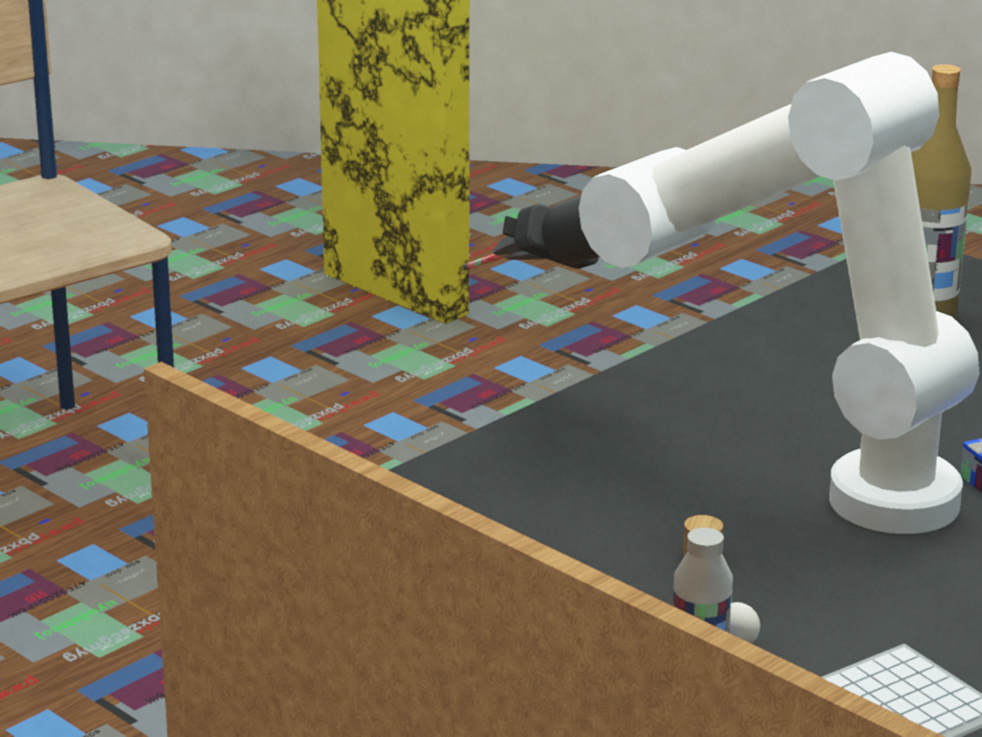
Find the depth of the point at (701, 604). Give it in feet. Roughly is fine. 6
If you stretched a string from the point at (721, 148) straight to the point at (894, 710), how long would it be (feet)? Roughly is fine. 2
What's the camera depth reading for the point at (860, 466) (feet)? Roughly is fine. 7
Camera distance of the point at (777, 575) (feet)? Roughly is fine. 7
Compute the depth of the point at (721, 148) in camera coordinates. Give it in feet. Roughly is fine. 7
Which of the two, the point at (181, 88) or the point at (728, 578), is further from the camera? point at (181, 88)
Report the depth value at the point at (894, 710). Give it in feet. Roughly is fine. 6
